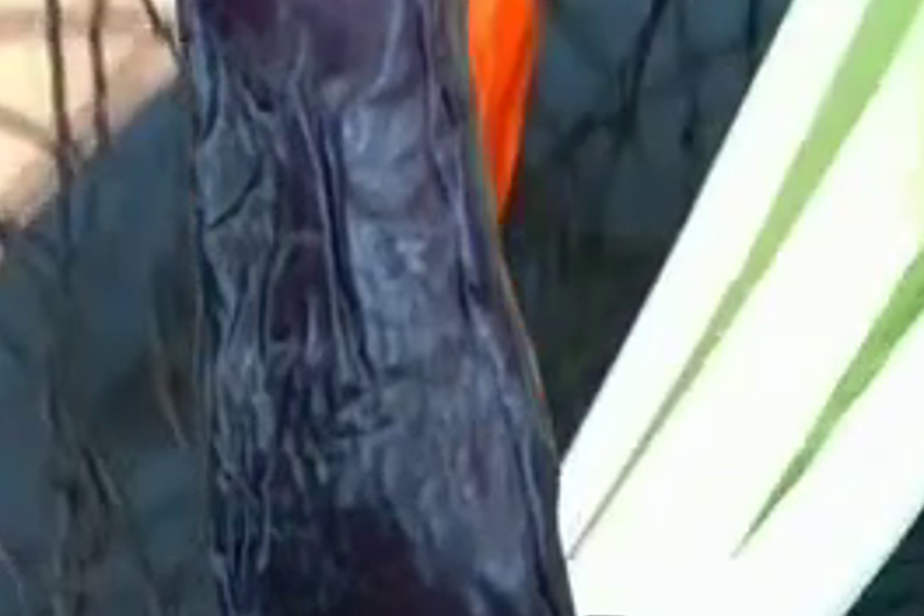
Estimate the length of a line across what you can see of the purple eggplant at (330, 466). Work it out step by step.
Real span ≈ 2.6 cm
Endpoints: (211, 475), (550, 451)
Span in the image = √((550 - 211)² + (475 - 451)²) = 340 px
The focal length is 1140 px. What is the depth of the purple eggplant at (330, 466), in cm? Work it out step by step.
Depth = focal length × real span / span in the image = 1140 × 2.6 / 340 = 8.7 cm
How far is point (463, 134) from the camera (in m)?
0.087
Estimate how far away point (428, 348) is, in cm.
8.4
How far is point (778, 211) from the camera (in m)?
0.194
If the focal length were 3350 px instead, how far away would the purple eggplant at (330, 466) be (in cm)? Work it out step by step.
Depth = focal length × real span / span in the image = 3350 × 2.6 / 340 = 25.6 cm
